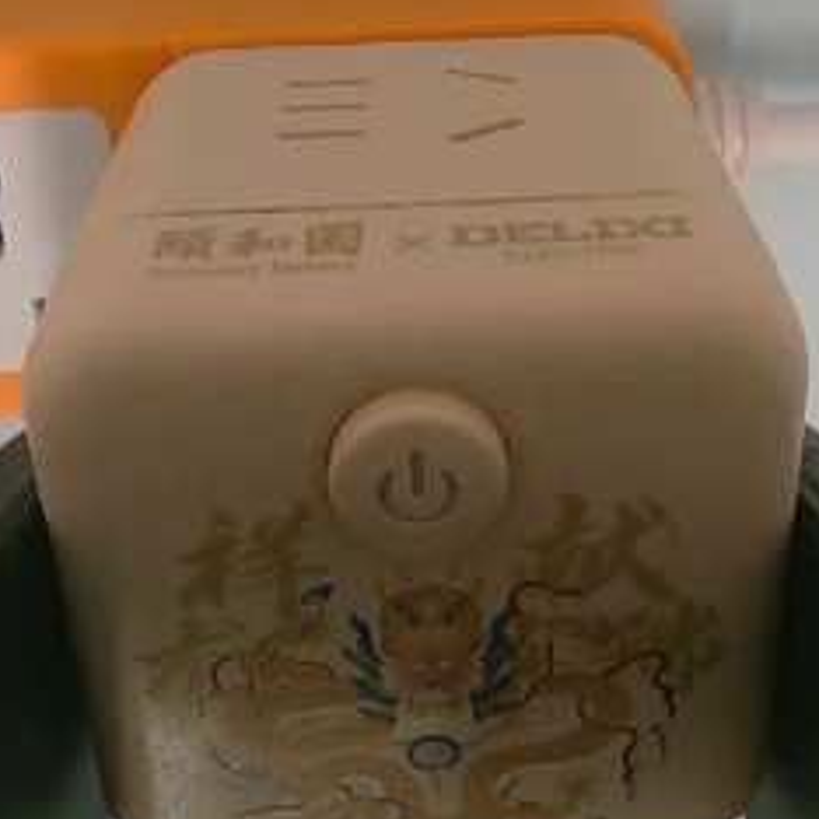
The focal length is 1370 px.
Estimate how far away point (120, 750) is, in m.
0.10
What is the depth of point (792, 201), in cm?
17.1
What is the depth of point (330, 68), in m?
0.12
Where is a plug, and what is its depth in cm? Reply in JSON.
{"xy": [418, 372], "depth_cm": 9.1}
